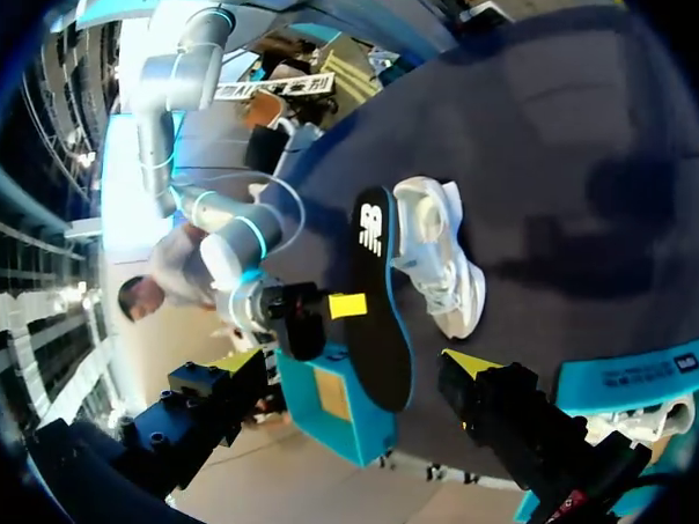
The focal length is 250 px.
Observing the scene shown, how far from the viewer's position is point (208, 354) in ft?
6.673

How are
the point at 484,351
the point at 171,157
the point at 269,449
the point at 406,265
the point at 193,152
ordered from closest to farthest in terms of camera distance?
the point at 406,265
the point at 484,351
the point at 171,157
the point at 193,152
the point at 269,449

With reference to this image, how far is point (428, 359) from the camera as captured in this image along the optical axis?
0.482 metres

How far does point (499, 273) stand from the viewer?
36.2cm

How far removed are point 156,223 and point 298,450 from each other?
238.5cm

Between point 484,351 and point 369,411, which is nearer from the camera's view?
point 484,351

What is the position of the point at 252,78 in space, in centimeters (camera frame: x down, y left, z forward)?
(-189.4, 100.6, 184.9)

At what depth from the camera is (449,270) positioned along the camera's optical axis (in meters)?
0.334

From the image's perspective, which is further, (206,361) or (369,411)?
(206,361)

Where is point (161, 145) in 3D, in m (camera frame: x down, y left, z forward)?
(-0.254, 0.412, 0.371)

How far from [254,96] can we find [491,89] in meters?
1.881

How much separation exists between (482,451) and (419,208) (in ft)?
1.839

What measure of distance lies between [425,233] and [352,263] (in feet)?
0.681

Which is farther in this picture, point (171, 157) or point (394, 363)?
point (171, 157)

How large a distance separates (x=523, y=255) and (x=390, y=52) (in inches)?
45.49

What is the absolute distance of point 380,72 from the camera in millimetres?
982

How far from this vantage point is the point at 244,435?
1.761m

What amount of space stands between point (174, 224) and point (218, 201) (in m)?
1.608

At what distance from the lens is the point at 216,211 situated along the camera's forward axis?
48.1cm

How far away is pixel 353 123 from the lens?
1.926 ft

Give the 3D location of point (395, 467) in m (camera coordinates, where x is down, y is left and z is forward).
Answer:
(1.780, -0.385, 1.530)

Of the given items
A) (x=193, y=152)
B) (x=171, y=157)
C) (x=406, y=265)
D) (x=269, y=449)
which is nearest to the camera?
(x=406, y=265)

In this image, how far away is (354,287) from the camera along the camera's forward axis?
27.7 centimetres
